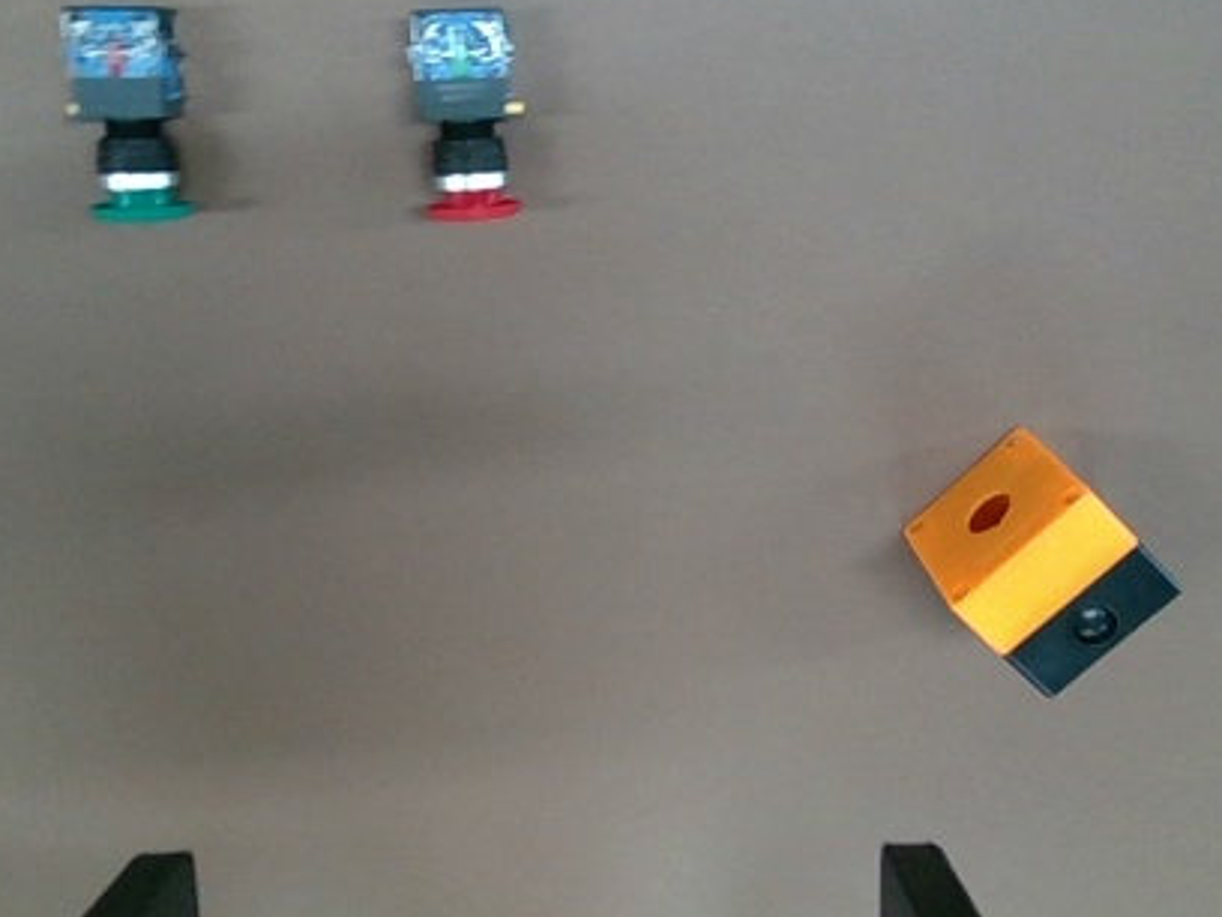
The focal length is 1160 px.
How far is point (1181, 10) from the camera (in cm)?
45.8
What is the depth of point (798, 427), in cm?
51.4
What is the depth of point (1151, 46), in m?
0.462
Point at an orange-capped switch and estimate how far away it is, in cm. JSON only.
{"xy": [1034, 561], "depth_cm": 45.9}
